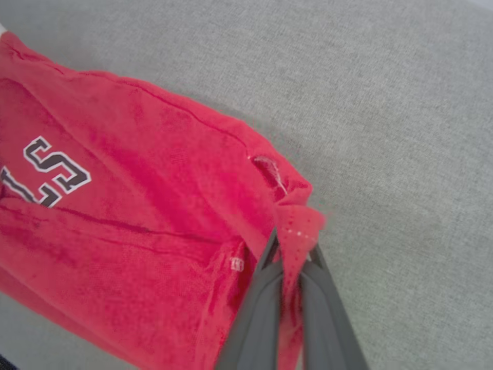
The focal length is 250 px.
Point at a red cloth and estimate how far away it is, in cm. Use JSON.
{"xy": [137, 195], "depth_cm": 18.1}
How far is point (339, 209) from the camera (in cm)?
18.7
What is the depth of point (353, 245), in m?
0.183
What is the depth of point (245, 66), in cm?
21.1
